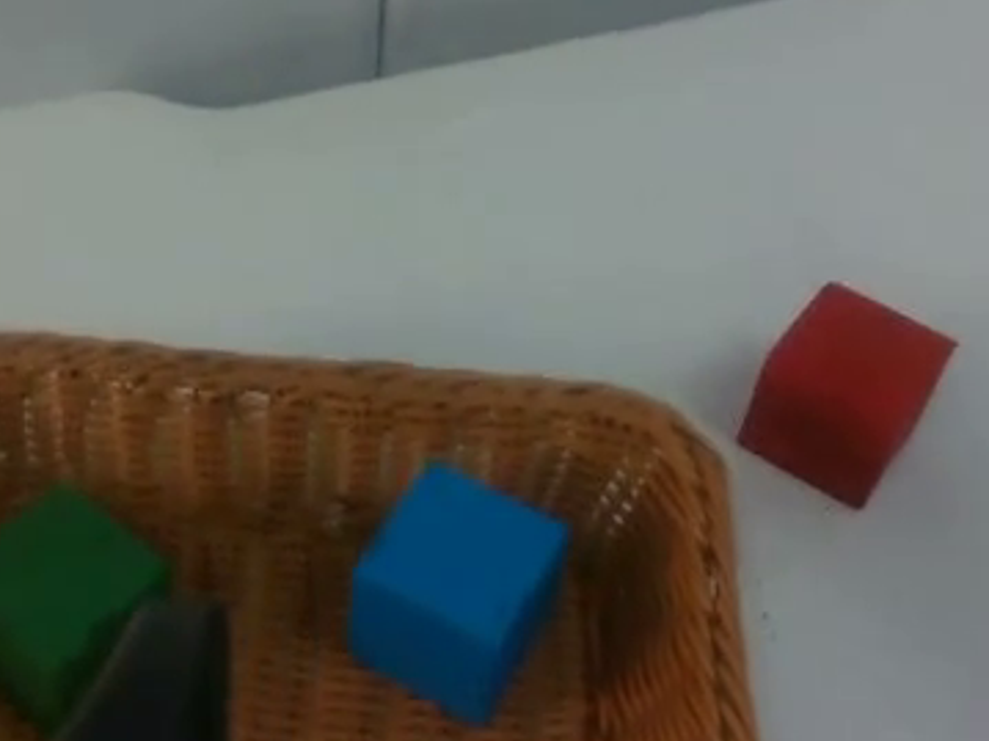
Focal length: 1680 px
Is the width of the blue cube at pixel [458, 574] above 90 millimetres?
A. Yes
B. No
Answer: B.
